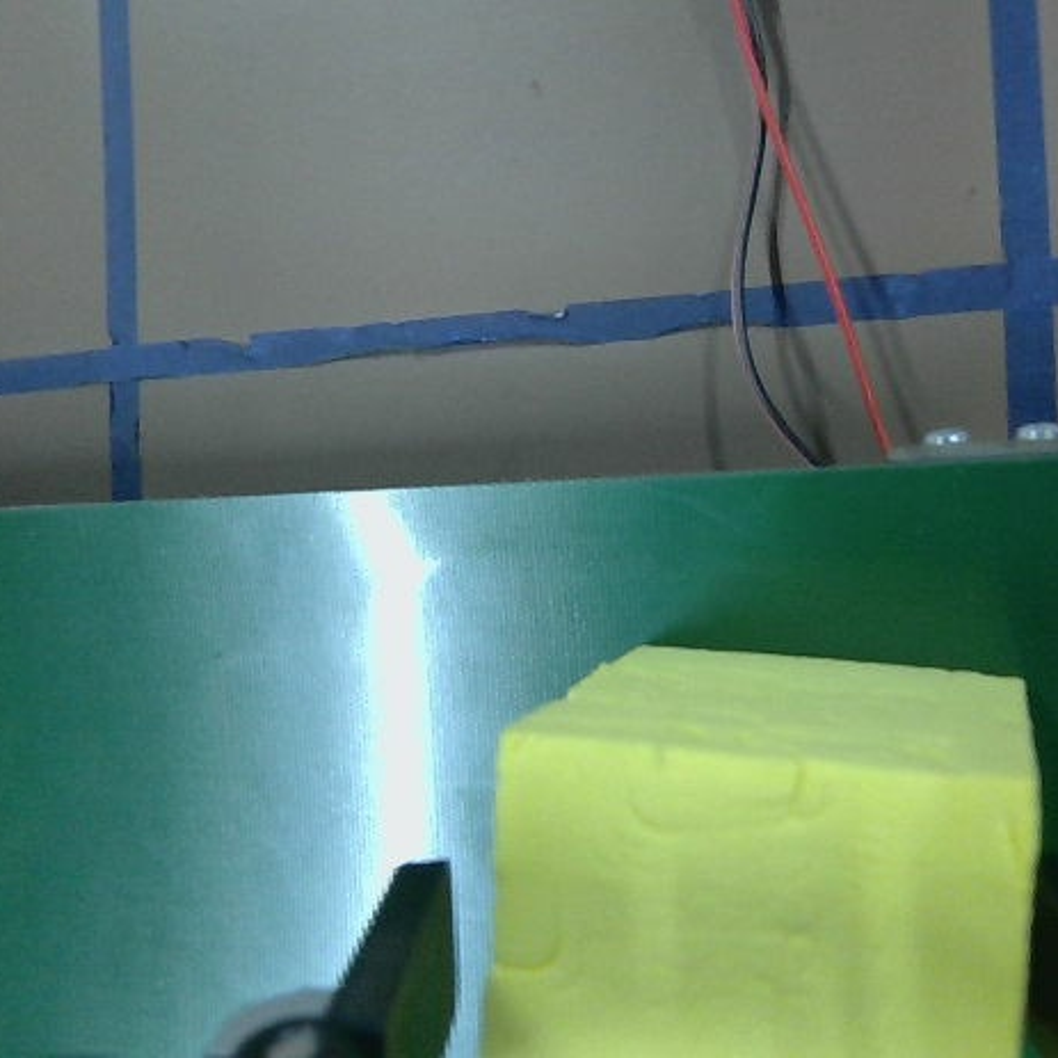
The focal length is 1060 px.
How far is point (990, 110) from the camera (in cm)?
23.1
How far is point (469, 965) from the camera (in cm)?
13.0
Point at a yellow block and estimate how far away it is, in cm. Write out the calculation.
Pixel: (762, 853)
Edges: (498, 848), (1034, 878)
Apparent size = sqrt((1034 - 498)^2 + (878 - 848)^2) = 537 px
Actual size: about 6.4 cm
Distance = focal length * actual size / apparent size = 1060 * 6.4 / 537 = 12.6 cm
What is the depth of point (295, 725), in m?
0.20
